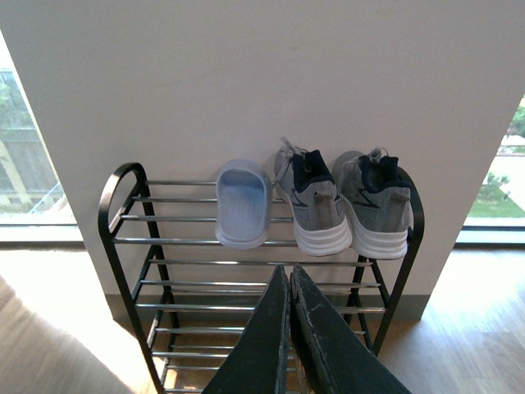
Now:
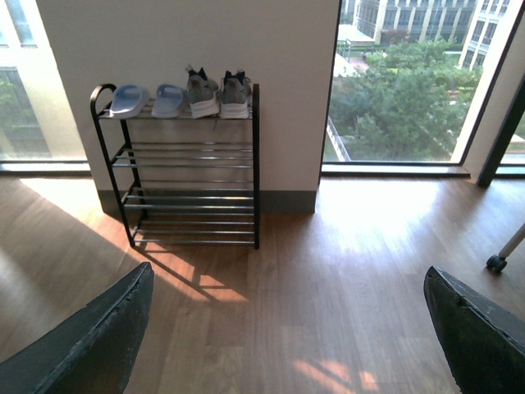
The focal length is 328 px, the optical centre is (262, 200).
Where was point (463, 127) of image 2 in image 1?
hidden
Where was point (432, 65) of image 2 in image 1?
hidden
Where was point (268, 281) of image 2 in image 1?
hidden
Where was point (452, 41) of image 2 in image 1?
hidden
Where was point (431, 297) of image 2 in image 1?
on the gripper
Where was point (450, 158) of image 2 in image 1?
hidden
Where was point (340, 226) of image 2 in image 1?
hidden
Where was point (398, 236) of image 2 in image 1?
hidden
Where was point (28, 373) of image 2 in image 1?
on the gripper
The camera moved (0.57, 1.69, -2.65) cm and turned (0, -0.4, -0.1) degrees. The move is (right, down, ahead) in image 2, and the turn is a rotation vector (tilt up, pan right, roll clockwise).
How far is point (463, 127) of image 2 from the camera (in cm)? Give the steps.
Same point in image 1: hidden, so can't triangulate
Estimated depth ~ 157.4 cm
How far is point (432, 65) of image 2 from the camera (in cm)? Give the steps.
Same point in image 1: hidden, so can't triangulate
Estimated depth ~ 143.4 cm
